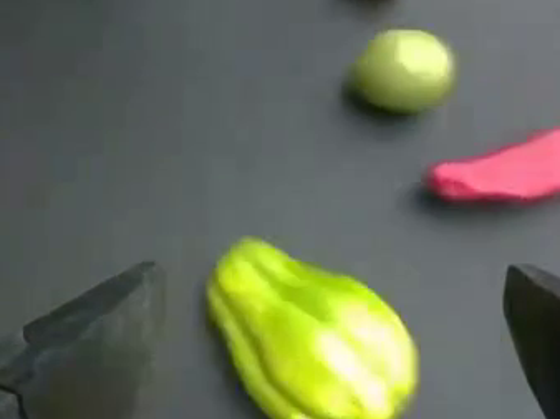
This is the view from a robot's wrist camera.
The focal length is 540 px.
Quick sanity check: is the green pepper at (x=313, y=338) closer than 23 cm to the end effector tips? yep
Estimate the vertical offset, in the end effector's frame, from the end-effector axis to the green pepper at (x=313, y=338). 7.6 cm down
